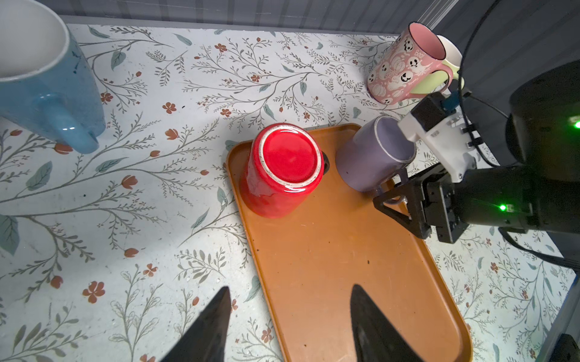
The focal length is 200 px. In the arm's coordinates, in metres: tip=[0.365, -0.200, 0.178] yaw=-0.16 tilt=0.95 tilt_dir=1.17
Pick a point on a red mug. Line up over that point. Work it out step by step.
Red mug: at (282, 169)
Where the gripper would land: (244, 291)
Error right in the image ≈ 0.018 m
Error up in the image ≈ 0.105 m
Image right, in the arm's axes = (cos(yaw), sin(yaw)) = (cos(-0.16), sin(-0.16)) = (0.987, -0.159)
Image up, in the arm's axes = (-sin(yaw), cos(yaw)) = (0.159, 0.987)
Move = error right × image right + error up × image up = 0.018 × (0.987, -0.159) + 0.105 × (0.159, 0.987) = (0.034, 0.101) m
Goal = tip + move = (0.365, -0.200) + (0.034, 0.101) = (0.399, -0.099) m
Length of the move = √(0.034² + 0.101²) = 0.107 m
Lined up already (within 0.02 m)? 0.107 ≥ 0.02, so no
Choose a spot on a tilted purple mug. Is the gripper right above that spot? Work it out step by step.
Tilted purple mug: at (370, 157)
Where the gripper would land: (244, 291)
Error right in the image ≈ 0.149 m
Error up in the image ≈ 0.154 m
Image right, in the arm's axes = (cos(yaw), sin(yaw)) = (cos(-0.16), sin(-0.16)) = (0.987, -0.159)
Image up, in the arm's axes = (-sin(yaw), cos(yaw)) = (0.159, 0.987)
Move = error right × image right + error up × image up = 0.149 × (0.987, -0.159) + 0.154 × (0.159, 0.987) = (0.172, 0.128) m
Goal = tip + move = (0.365, -0.200) + (0.172, 0.128) = (0.537, -0.072) m
Length of the move = √(0.172² + 0.128²) = 0.214 m
Lined up (within 0.02 m)? 0.214 ≥ 0.02, so no
